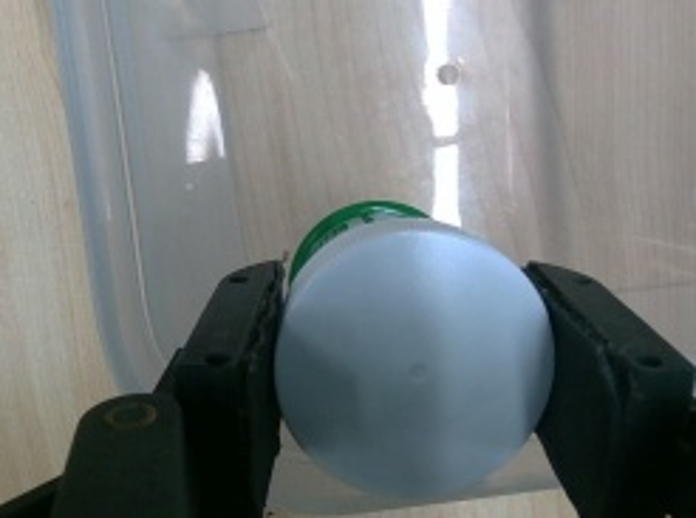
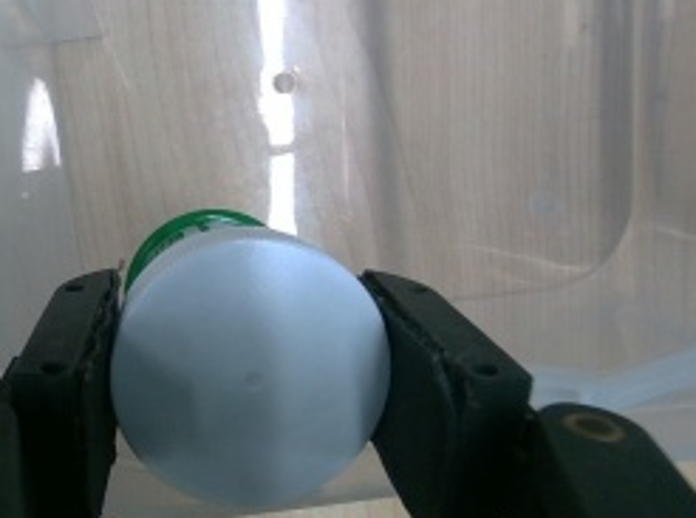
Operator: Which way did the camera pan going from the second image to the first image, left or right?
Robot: left
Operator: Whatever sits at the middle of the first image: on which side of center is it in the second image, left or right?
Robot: left
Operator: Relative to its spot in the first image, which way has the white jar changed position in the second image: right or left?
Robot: left
